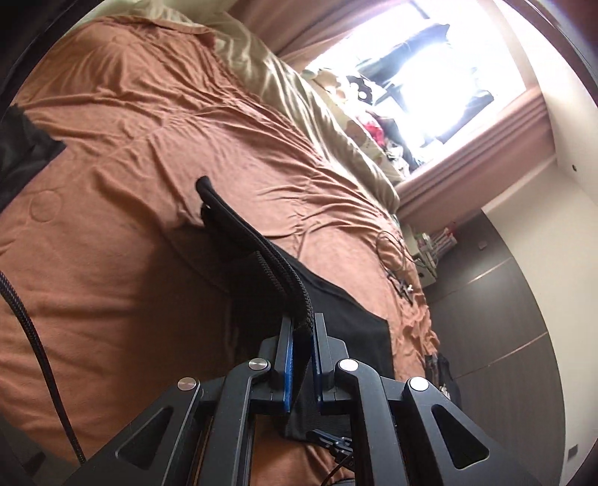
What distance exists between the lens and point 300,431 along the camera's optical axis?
0.839ft

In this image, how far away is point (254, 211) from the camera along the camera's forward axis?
463 mm

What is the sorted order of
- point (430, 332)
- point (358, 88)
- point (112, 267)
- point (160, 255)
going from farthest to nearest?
point (358, 88) > point (430, 332) > point (160, 255) > point (112, 267)

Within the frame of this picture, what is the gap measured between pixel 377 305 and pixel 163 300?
1.856 ft

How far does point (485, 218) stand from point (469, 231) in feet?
0.751

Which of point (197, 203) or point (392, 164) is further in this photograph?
point (392, 164)

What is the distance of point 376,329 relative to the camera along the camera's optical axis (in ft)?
1.733

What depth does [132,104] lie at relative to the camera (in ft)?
1.040

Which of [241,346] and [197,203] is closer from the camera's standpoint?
[241,346]

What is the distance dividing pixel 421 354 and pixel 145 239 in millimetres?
851

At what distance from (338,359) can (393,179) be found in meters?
1.882

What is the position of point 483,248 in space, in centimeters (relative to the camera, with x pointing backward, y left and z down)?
(-156.9, -163.4, -9.4)

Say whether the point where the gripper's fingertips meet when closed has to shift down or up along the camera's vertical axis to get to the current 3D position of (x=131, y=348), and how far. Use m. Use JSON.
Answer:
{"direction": "down", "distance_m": 0.061}

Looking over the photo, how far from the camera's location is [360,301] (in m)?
0.577

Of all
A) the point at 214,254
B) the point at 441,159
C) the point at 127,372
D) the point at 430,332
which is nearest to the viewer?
the point at 127,372

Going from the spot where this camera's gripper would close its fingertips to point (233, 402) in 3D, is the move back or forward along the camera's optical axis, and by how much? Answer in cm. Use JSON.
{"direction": "back", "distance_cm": 7.3}

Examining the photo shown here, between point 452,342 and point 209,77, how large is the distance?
7.179ft

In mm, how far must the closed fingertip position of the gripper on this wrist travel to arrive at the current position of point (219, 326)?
190

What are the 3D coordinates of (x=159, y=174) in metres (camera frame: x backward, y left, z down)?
(-0.319, 0.241, -0.145)

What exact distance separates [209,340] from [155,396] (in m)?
0.103

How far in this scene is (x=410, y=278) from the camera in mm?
930

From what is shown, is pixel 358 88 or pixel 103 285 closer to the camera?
pixel 103 285

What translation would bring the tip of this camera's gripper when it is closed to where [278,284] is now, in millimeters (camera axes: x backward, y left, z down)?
(-8, 13, -20)

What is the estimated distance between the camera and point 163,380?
0.628ft

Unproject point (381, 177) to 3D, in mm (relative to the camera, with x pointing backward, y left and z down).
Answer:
(-1189, -464, -468)

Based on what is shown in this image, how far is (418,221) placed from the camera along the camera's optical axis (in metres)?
1.816

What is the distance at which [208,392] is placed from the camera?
6.6cm
